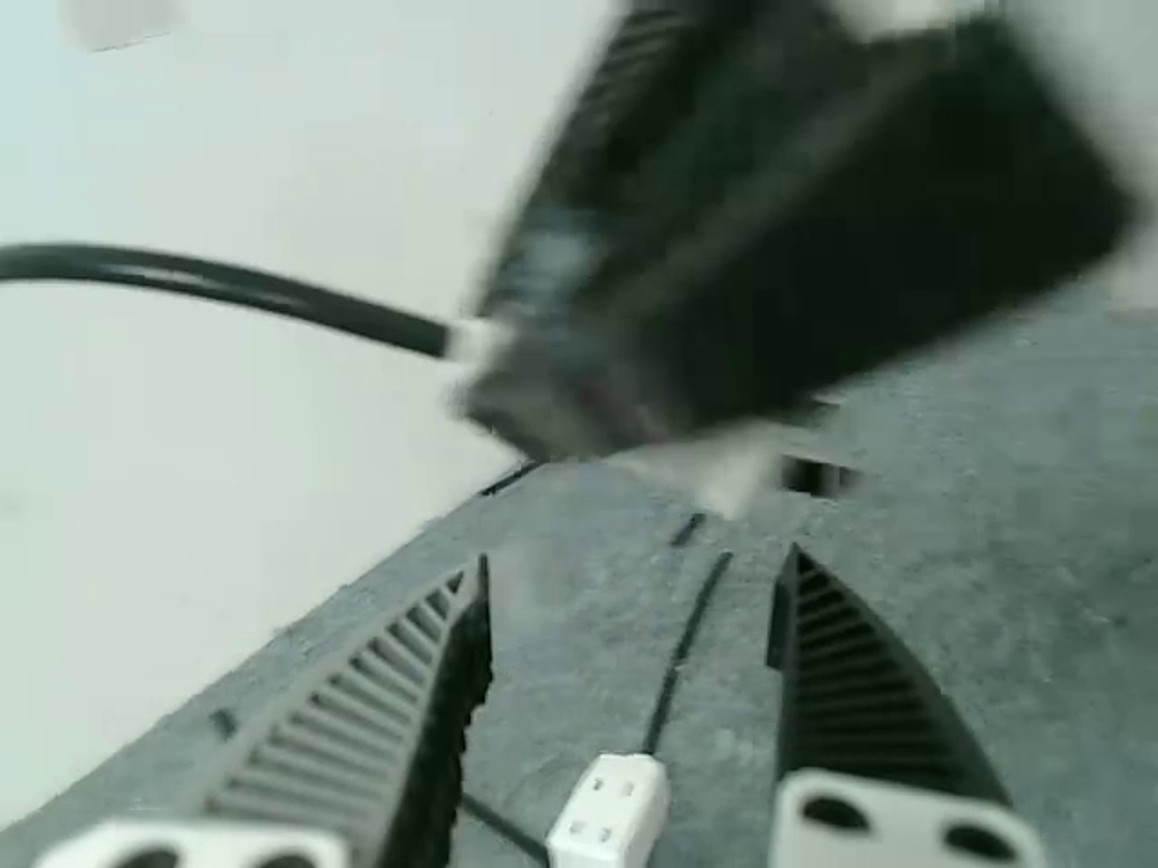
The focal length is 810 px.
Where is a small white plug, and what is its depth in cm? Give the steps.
Position in the image: (607, 807)
Edges: (561, 811), (666, 811)
Apparent span = 666 - 561 = 105 px
Real span ≈ 4.0 cm
Distance = focal length * real span / apparent span = 810 * 4.0 / 105 = 30.9 cm
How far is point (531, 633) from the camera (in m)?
0.428
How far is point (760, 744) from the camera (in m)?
0.335
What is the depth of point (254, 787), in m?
0.079
